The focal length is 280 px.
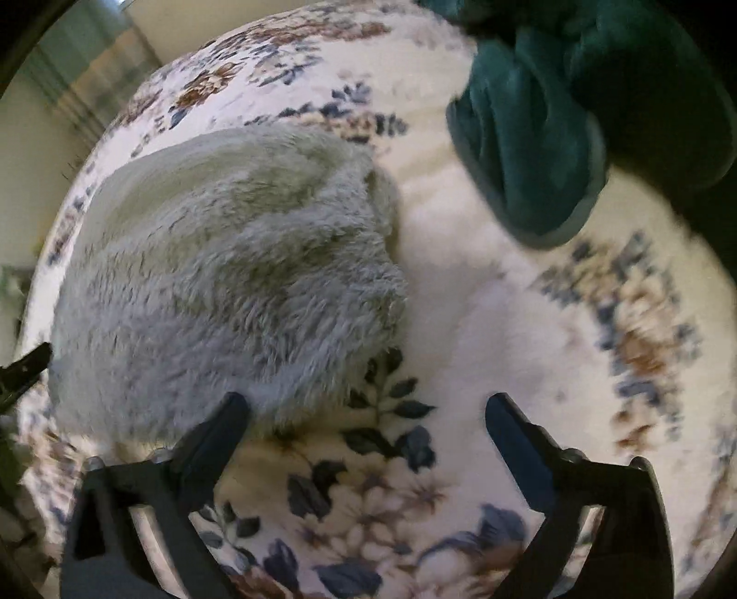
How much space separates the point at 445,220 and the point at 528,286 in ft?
0.253

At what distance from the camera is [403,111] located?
0.783 ft

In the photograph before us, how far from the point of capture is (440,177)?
20.7cm

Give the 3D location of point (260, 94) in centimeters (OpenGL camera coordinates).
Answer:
(-16.1, 32.2, -29.9)

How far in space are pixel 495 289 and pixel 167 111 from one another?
0.674m

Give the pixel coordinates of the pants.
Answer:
(230, 286)

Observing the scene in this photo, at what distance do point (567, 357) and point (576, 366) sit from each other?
0.011 m

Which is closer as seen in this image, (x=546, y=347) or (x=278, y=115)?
(x=546, y=347)

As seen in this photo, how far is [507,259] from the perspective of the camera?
7.18 inches

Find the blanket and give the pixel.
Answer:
[460, 300]

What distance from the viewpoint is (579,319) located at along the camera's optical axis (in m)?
0.163

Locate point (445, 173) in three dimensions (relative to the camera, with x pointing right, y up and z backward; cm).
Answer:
(6.3, 11.6, -20.8)

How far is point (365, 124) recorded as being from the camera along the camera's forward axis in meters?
0.238

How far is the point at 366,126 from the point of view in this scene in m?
0.236

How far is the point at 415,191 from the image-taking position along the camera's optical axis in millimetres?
205

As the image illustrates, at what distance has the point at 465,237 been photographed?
191 mm

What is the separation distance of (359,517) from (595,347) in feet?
0.645

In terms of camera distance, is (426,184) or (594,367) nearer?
(594,367)
